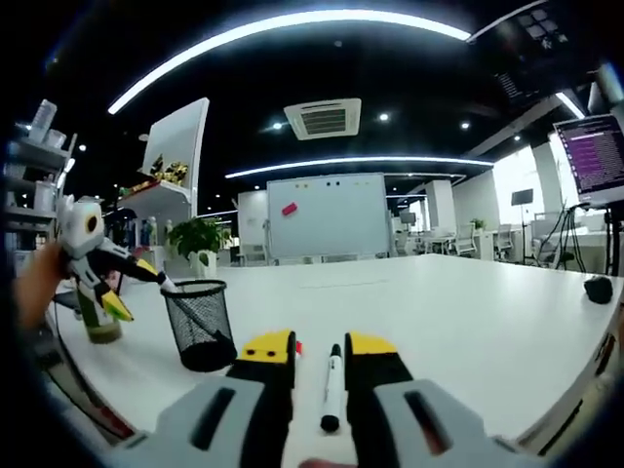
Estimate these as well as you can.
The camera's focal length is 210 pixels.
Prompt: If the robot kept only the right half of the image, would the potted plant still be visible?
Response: No.

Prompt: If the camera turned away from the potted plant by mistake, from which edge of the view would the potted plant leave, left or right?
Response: Left.

